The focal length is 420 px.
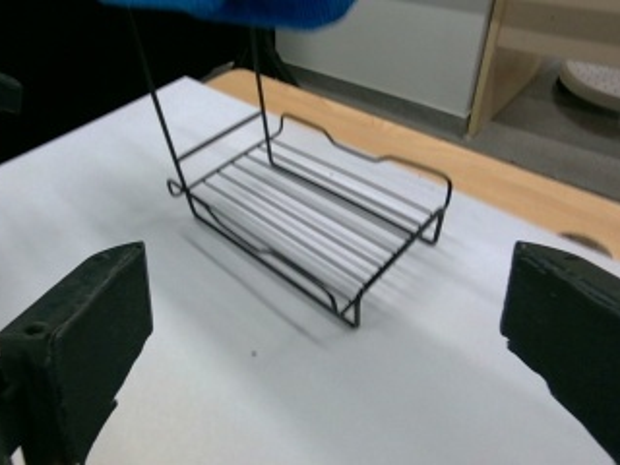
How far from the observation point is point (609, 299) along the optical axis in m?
0.072

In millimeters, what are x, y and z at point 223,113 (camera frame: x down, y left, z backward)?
(-156, 114, -545)

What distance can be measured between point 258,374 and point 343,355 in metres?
0.060

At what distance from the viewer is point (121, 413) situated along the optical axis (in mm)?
269

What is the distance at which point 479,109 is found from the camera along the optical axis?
144.9cm

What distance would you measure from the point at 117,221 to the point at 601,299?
16.20 inches

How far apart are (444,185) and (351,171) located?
0.092 meters

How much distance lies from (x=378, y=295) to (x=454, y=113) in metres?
1.340

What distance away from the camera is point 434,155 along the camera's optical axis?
1.568 feet

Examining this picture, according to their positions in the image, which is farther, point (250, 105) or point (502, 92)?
point (502, 92)

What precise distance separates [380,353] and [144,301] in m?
0.231

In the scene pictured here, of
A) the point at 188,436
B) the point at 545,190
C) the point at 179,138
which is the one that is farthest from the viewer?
the point at 179,138

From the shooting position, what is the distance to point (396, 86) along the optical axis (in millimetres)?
1591

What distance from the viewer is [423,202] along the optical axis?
0.397 meters

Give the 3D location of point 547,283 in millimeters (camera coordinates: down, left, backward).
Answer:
(10, -45, -83)

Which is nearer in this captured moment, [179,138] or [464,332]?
[464,332]

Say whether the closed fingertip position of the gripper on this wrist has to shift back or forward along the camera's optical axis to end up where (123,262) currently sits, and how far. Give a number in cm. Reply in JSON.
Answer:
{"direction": "back", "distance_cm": 3.3}

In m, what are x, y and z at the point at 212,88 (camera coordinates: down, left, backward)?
(-0.219, 0.149, -0.630)

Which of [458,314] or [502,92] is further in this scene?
[502,92]

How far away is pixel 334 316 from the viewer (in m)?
0.315

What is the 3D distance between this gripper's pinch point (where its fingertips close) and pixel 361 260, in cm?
24.2

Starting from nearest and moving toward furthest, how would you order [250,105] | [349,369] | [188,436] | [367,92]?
1. [188,436]
2. [349,369]
3. [250,105]
4. [367,92]

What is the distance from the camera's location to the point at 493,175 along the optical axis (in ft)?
1.467

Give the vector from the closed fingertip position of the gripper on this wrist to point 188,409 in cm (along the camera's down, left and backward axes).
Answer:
(10.8, 8.2, -15.7)

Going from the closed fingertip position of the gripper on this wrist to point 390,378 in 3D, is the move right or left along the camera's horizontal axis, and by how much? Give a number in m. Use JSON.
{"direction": "right", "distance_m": 0.050}

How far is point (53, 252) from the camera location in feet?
1.245
